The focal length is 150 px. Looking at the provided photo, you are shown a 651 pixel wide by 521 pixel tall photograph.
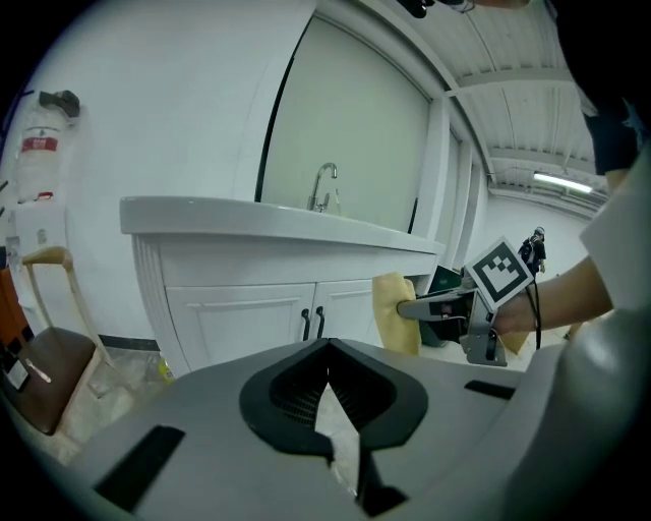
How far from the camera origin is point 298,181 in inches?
33.01

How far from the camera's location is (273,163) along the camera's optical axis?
29.18 inches

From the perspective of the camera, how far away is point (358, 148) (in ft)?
3.098

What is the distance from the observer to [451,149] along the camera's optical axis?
155.5 cm

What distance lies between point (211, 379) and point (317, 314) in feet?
1.071

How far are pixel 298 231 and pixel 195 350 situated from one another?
1.072 feet

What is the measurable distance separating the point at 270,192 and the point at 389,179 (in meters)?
0.988

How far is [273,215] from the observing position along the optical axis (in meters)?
0.216

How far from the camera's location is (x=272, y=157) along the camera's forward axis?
72.6 cm

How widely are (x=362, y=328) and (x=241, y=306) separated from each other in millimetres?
389

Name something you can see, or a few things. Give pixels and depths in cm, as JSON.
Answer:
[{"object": "cloth", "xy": [393, 311], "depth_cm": 24.6}, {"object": "doors", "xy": [254, 315], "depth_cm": 28.9}]

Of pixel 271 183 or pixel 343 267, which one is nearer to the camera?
pixel 343 267

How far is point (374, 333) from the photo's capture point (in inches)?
21.42

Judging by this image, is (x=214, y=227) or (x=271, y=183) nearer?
(x=214, y=227)

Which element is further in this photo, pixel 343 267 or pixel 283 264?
pixel 343 267

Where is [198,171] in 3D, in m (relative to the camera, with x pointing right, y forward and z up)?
(-0.536, 0.489, 0.382)

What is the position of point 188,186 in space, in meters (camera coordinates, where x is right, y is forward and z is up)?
(-0.579, 0.487, 0.317)

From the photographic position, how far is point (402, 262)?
1.569ft
